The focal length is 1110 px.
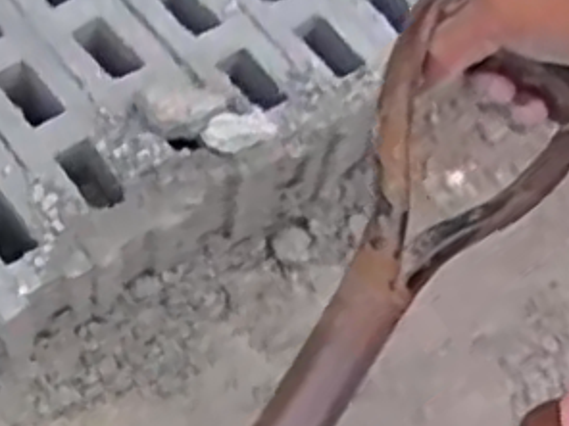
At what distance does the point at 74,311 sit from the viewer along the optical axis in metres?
1.121

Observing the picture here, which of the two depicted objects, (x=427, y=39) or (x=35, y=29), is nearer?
(x=427, y=39)

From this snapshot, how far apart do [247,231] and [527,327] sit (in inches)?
13.30

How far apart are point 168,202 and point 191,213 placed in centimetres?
3.0

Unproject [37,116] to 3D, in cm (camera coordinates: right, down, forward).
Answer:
(-25.1, -9.9, 111.4)

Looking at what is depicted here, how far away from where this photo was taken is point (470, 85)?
1.924 ft

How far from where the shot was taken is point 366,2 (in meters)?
1.237

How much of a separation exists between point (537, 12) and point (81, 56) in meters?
0.686

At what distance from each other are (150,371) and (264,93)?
32.2 centimetres

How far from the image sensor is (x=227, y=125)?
3.598ft

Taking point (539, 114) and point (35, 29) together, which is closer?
point (539, 114)

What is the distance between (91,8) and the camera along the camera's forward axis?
46.60 inches

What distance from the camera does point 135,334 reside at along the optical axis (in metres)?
1.181

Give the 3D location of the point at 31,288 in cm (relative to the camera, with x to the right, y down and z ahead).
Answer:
(-23.2, 7.0, 101.2)

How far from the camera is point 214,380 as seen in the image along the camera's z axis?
121.2 cm

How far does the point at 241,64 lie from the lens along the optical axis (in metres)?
1.187

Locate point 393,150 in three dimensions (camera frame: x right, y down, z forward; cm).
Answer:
(5.3, -3.1, 56.0)

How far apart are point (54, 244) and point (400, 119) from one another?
55.0 centimetres

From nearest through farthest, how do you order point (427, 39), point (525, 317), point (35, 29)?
point (427, 39)
point (35, 29)
point (525, 317)

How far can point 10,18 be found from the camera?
3.815 feet

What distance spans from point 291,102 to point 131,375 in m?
0.335

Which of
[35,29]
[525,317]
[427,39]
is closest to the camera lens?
[427,39]
